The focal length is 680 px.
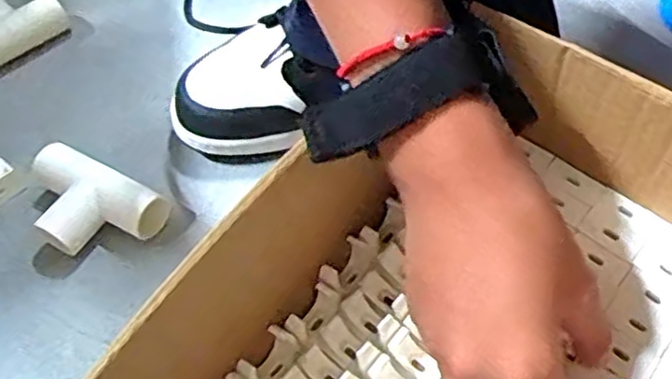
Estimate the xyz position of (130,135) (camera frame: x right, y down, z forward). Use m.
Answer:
(-0.143, -0.038, 0.488)

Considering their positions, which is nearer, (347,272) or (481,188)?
(481,188)

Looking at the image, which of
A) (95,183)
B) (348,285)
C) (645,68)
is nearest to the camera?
(348,285)

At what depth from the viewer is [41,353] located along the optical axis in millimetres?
400

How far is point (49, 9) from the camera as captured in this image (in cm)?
52.8

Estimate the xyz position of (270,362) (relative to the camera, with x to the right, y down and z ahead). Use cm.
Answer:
(-3.4, 9.1, 36.7)

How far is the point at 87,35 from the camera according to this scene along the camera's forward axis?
1.763ft

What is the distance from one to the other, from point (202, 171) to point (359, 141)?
0.711 ft

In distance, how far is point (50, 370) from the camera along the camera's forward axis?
15.49 inches

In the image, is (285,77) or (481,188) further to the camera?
(285,77)

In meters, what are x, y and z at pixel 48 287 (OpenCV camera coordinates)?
(-0.168, 0.057, 0.419)

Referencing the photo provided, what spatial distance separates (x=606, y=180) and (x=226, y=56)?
0.254 metres

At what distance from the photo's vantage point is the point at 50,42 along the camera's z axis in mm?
531

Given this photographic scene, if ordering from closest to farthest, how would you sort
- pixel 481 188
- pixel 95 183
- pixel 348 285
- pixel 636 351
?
pixel 481 188 < pixel 636 351 < pixel 348 285 < pixel 95 183

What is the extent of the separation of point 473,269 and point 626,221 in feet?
0.464

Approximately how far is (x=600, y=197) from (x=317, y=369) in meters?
0.177

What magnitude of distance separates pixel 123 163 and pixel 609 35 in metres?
0.364

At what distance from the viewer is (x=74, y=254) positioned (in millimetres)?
428

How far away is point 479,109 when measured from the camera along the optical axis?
24.9 centimetres

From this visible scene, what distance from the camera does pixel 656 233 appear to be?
0.346 m

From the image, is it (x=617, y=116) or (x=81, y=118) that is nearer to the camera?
(x=617, y=116)

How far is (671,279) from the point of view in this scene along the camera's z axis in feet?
1.093
